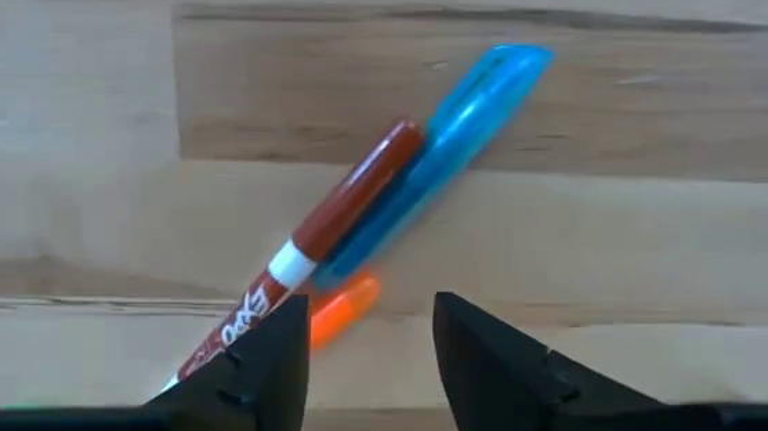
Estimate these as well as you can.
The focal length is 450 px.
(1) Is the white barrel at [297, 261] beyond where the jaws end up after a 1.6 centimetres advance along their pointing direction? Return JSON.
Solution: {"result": true}
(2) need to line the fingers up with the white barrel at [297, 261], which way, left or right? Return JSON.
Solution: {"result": "left"}
